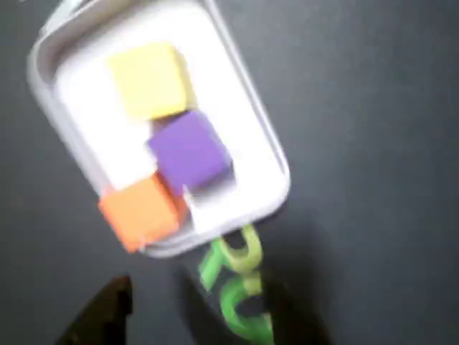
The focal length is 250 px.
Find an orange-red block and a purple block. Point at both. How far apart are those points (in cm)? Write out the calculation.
Orange-red block: at (142, 212), depth: about 13.2 cm
Purple block: at (188, 150), depth: about 12.5 cm
Difference across the image: about 4.1 cm
Depth difference = 13.2 - 12.5 = 0.7 cm
Total distance = sqrt(difference across the image^2 + depth difference^2) = sqrt(4.1^2 + 0.7^2) = 4.2 cm
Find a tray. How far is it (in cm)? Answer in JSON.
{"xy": [70, 82], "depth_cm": 15.5}
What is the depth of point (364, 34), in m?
0.14
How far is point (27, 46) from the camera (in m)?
0.15
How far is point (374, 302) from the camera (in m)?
0.17
